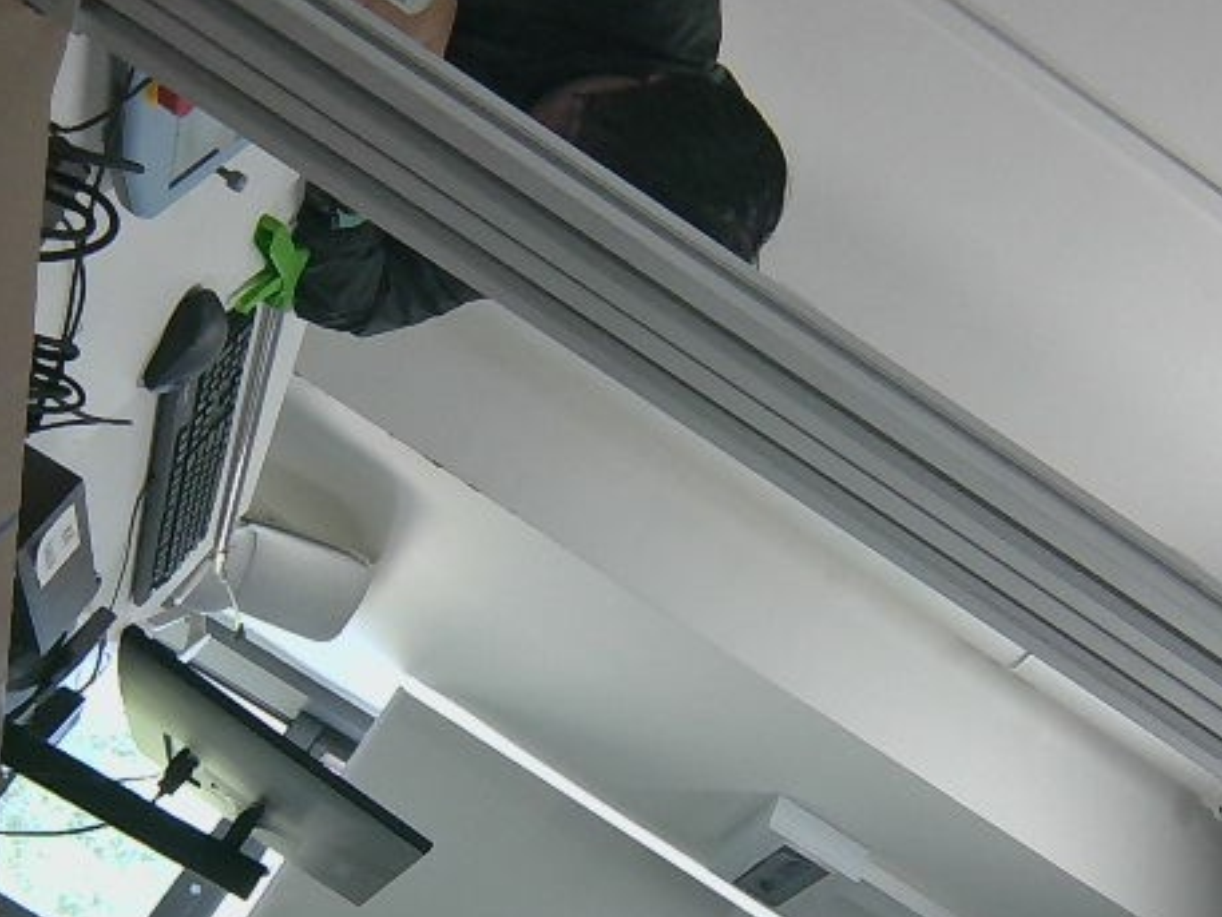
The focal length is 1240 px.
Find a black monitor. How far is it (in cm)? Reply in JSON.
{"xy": [322, 822], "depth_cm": 114.2}
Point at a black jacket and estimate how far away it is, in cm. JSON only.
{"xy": [522, 41], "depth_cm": 118.9}
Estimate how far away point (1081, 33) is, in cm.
207.5
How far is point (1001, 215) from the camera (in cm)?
234.0
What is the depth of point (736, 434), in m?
0.493
